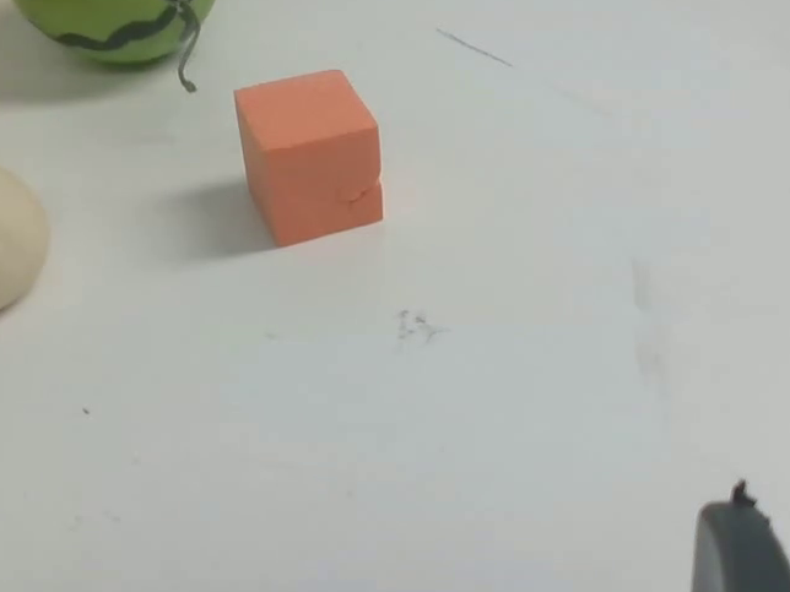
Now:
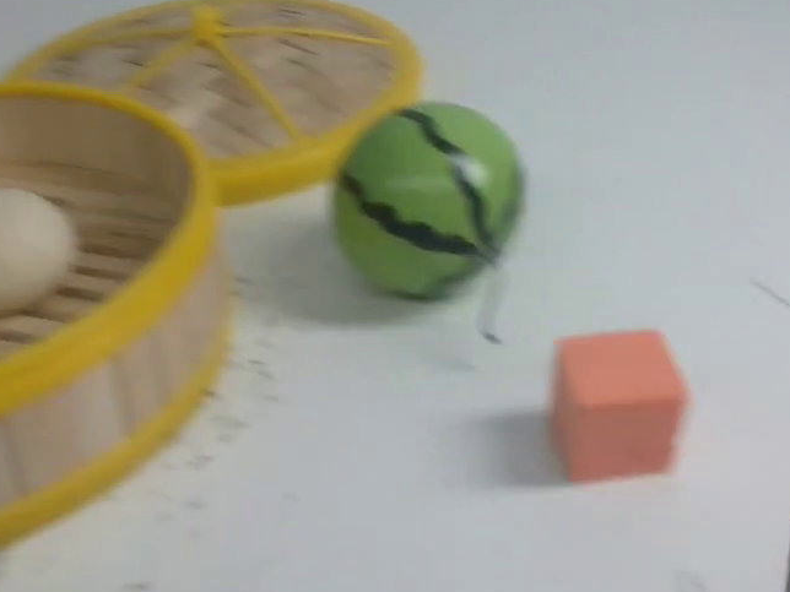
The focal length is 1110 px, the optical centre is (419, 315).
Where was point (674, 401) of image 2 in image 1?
[366, 133]
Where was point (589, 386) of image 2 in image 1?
[272, 130]
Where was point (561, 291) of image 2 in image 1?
[246, 61]
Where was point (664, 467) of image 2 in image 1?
[375, 216]
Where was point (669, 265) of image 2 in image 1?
[356, 24]
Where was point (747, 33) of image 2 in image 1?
out of view
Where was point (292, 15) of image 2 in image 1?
out of view
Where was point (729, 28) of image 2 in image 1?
out of view
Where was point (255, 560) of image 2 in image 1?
out of view
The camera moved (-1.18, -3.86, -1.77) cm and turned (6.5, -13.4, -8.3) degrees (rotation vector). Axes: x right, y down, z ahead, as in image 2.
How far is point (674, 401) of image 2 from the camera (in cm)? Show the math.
Match in image 1: (366, 133)
Lens distortion: small
Without the rotation = (366, 133) rotated by (-6.5, 13.4, 8.3) degrees = (645, 272)
Shift in y = 272 - 401 = -129 px
Pixels from centre = 272 - 315 = -43 px
Depth = (focal length * move down - pixels from centre * move ahead) / shift = (1110 * (-3.86) - (-43) * (-1.77)) / (-129) = (-4284.6 - 76.11) / (-129) = -4360.71 / (-129) = 33.8 cm
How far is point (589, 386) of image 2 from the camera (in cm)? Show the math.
Match in image 1: (272, 130)
Lens distortion: small
Without the rotation = (272, 130) rotated by (-6.5, 13.4, 8.3) degrees = (551, 258)
Shift in y = 258 - 386 = -128 px
Pixels from centre = 258 - 315 = -57 px
Depth = (focal length * move down - pixels from centre * move ahead) / shift = (1110 * (-3.86) - (-57) * (-1.77)) / (-128) = (-4284.6 - 100.89) / (-128) = -4385.49 / (-128) = 34.3 cm
